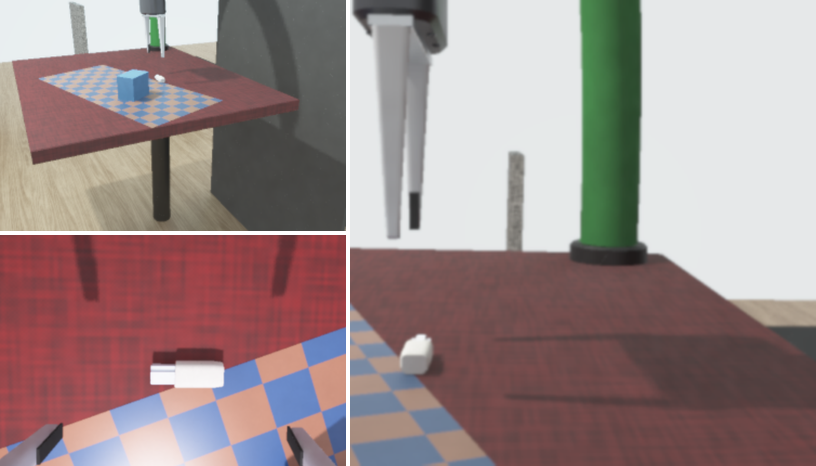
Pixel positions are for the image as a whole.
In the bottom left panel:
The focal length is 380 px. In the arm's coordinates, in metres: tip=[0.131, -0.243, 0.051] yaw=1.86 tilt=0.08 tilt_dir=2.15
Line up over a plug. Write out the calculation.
Plug: at (189, 374)
Where the gripper would land: (176, 384)
Error right in the picture ~ 0.007 m
Error up in the picture ~ 0.009 m
Picture right, in the arm's axes = (cos(yaw), sin(yaw)) = (cos(1.86), sin(1.86)) = (-0.285, 0.958)
Picture up, in the arm's axes = (-sin(yaw), cos(yaw)) = (-0.958, -0.285)
Move = error right * picture right + error up * picture up = 0.007 * (-0.285, 0.958) + 0.009 * (-0.958, -0.285) = (-0.011, 0.004) m
New position = tip + move = (0.131, -0.243) + (-0.011, 0.004) = (0.120, -0.239) m
Distance to move = sqrt((-0.011)**2 + 0.004**2) = 0.012 m
Lined up already (within 0.02 m)? 0.012 < 0.02, so yes
